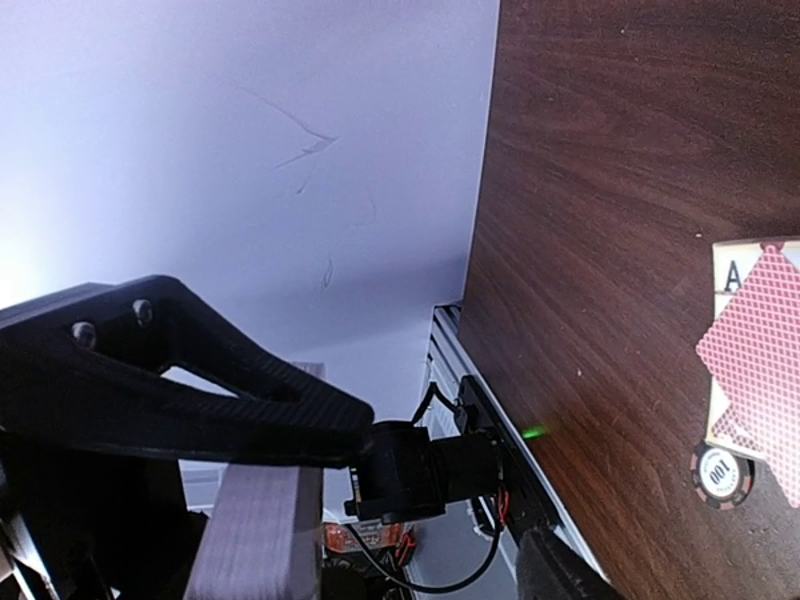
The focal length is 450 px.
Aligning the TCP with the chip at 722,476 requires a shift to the right.
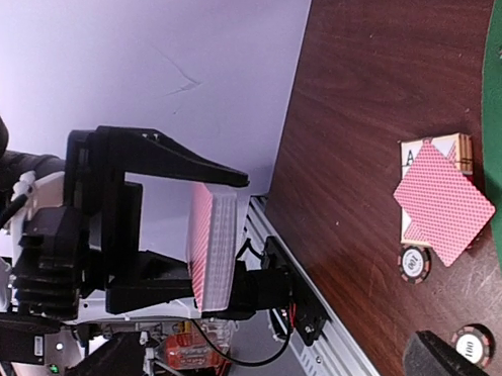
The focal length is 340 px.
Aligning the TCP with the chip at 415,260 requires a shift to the right.
